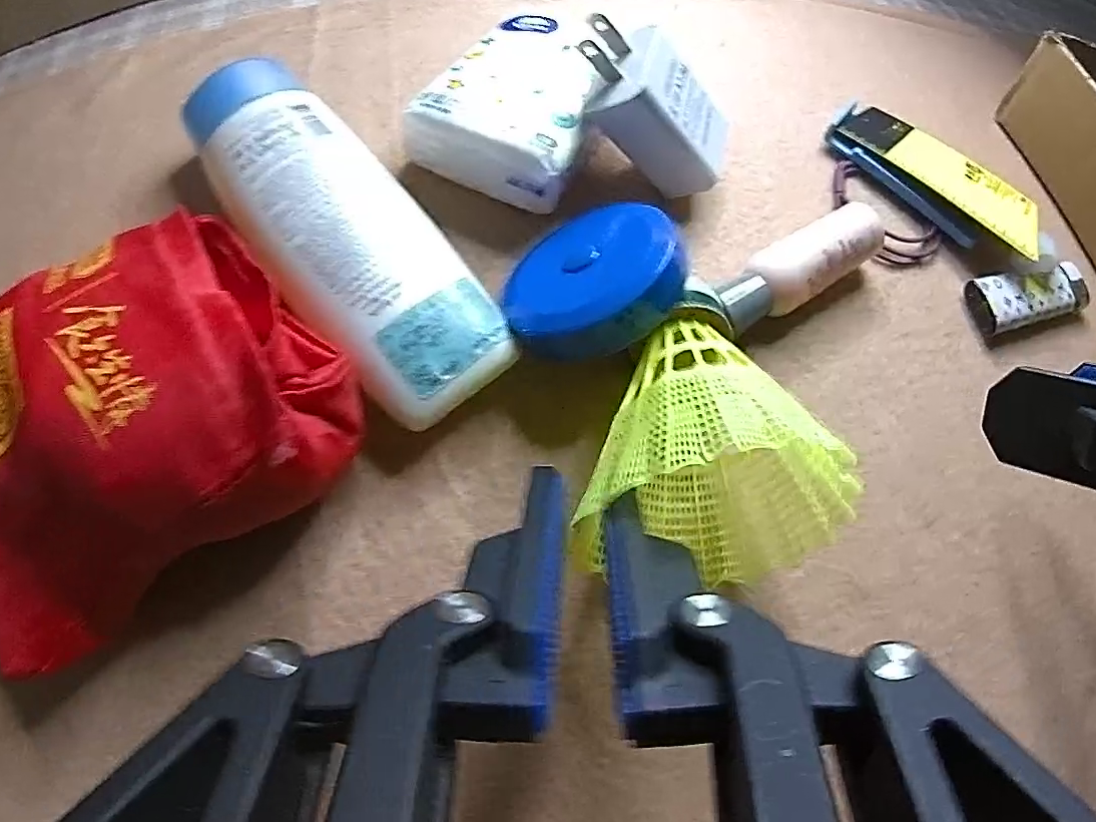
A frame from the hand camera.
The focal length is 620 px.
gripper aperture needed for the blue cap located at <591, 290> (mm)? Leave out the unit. 48
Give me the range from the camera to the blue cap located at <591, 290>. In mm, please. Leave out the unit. 153
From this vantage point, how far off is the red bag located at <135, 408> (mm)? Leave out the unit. 102
